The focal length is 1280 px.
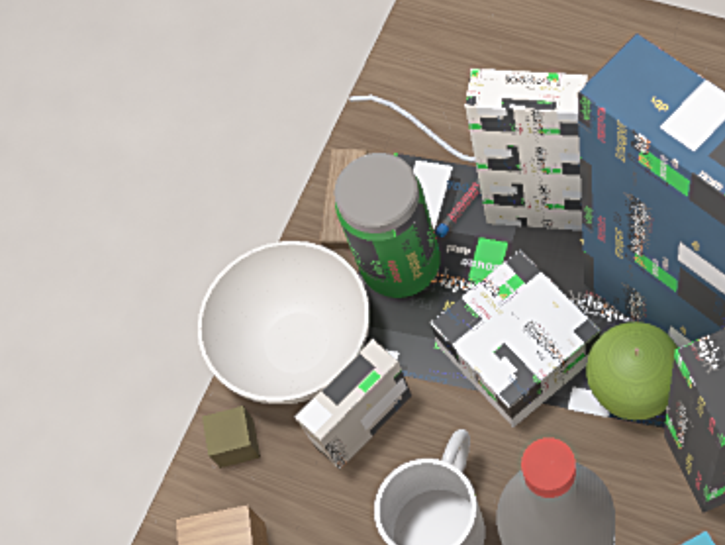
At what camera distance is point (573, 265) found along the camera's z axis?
108.2 cm

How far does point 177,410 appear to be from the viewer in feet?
5.999

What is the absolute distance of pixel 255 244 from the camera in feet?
6.308

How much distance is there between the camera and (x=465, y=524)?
0.999m
